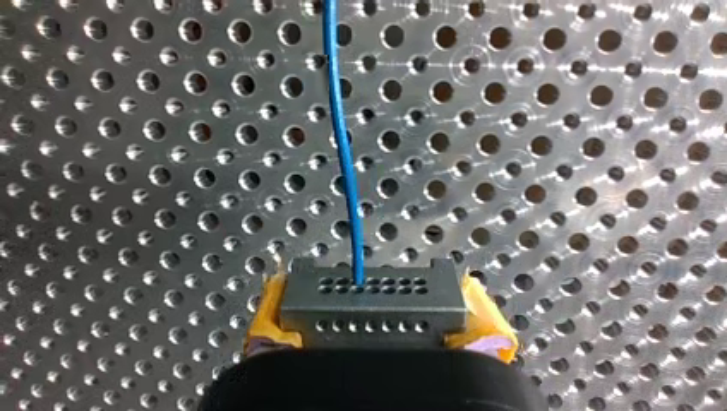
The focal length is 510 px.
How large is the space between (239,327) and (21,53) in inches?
5.96

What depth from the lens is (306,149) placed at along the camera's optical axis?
218 millimetres

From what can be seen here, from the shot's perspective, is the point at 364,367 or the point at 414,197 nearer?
the point at 364,367

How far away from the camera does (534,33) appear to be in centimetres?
19.5

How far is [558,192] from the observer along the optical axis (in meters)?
0.214

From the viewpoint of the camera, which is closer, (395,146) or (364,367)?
(364,367)

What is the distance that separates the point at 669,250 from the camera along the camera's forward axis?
0.720ft

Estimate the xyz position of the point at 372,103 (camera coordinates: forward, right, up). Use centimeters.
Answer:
(20.9, 0.3, 4.7)

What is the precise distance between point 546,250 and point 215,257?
0.490 feet

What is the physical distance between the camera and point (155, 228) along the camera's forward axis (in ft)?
0.777

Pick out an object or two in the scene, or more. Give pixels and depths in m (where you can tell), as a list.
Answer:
- grey connector [372, 297]: 0.117 m
- blue cable [343, 146]

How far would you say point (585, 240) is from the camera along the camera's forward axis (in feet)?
0.726

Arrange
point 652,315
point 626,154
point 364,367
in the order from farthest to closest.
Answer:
point 652,315 → point 626,154 → point 364,367

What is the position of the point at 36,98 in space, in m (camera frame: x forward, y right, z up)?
(0.224, -0.142, 0.053)

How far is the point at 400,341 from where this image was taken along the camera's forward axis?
116 mm

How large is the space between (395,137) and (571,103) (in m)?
0.070

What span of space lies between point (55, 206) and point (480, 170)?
0.631 ft

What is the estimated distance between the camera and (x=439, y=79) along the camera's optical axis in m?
0.204
